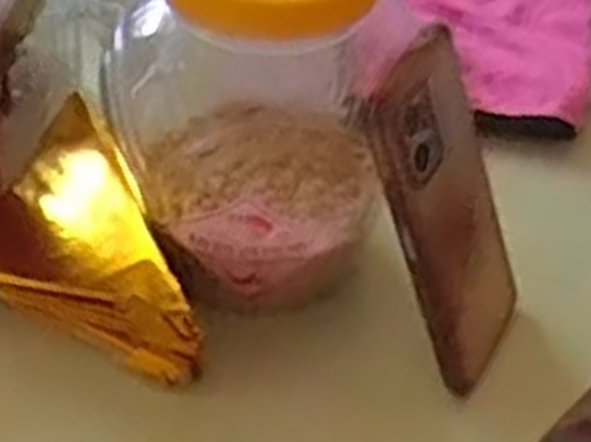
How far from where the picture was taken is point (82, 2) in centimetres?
69.3

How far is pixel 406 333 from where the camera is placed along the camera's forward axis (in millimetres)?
612

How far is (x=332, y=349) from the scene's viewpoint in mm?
612

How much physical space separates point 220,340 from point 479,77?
9.33 inches

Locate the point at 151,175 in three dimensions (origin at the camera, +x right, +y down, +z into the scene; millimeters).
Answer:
(-66, -21, 548)

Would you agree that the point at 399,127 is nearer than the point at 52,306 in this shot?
Yes

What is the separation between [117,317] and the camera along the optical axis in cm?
57.2

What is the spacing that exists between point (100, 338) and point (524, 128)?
0.280 m

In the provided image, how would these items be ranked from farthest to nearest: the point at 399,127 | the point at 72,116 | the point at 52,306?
the point at 72,116, the point at 52,306, the point at 399,127

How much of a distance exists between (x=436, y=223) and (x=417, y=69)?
0.070 m

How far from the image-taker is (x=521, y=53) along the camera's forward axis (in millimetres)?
739

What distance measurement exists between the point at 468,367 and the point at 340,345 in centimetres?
8.2

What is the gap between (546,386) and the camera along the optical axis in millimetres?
577

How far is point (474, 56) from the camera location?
0.725 meters

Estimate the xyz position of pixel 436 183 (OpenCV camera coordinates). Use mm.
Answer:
(61, -16, 522)

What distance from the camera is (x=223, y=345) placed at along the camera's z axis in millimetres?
602

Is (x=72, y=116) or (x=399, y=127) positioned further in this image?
(x=72, y=116)

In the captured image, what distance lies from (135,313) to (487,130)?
10.08 inches

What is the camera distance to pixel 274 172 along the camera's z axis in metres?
0.590

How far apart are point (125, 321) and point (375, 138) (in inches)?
6.08

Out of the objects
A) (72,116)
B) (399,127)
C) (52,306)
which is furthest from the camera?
(72,116)

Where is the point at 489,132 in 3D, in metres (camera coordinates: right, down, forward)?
(0.112, -0.052, 0.703)
